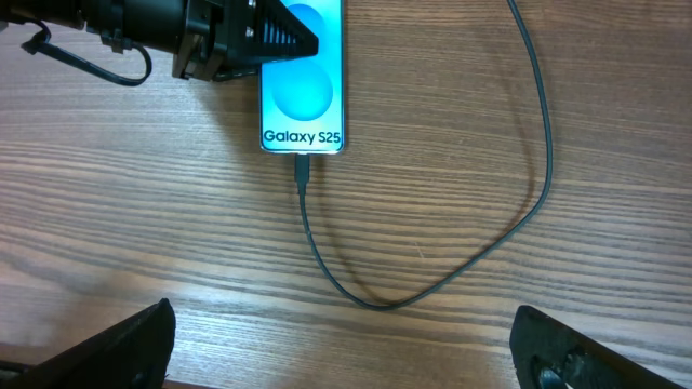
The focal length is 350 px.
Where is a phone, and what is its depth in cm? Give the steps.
Pixel: (301, 101)
Endpoints: (261, 76), (342, 76)
Apparent size = 342 - 261 = 81 px
True size ≈ 6.4 cm
Depth = focal length * true size / apparent size = 350 * 6.4 / 81 = 27.7 cm
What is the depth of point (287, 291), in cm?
31.5
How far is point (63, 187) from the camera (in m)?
0.350
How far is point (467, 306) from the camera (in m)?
0.291
